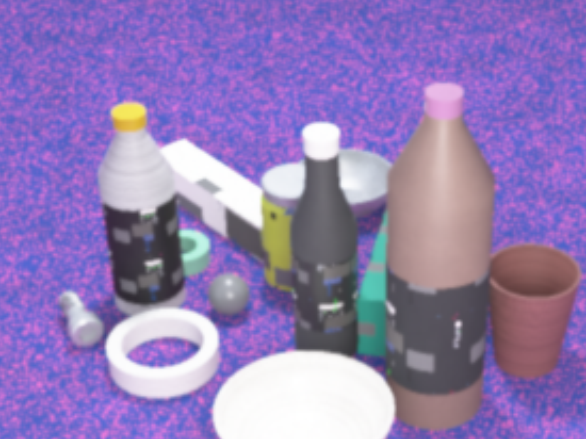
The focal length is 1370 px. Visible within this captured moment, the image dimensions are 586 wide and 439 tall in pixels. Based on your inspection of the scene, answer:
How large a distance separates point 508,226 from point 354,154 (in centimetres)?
19.1

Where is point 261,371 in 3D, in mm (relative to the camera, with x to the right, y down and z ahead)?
(-28, 134, 1213)

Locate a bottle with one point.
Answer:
(141, 218)

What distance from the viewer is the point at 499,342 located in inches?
48.69

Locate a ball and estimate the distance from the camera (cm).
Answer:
(229, 295), 131.8 cm

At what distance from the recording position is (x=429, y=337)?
1.137 meters

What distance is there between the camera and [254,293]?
1.372 metres

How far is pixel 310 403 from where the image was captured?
121.7 centimetres

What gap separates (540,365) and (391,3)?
32.21 inches

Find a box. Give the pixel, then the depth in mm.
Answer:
[218,197], 1435 mm

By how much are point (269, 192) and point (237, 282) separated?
0.091m

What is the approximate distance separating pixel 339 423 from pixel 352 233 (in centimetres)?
16.7

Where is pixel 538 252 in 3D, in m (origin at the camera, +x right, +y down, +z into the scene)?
(0.225, 0.030, 1.251)

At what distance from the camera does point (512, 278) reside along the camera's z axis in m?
1.262

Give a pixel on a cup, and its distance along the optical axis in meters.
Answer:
[525,318], 1.197 meters

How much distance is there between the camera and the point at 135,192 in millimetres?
1266

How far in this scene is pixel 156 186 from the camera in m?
1.270

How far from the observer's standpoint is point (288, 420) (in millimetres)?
1206
